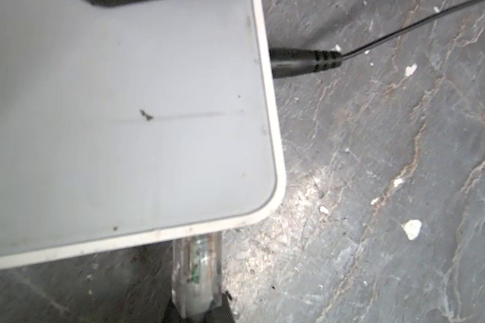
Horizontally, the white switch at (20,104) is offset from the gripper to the left.
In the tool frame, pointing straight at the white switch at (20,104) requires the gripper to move up.
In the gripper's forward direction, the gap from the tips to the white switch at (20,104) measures 0.009 m.
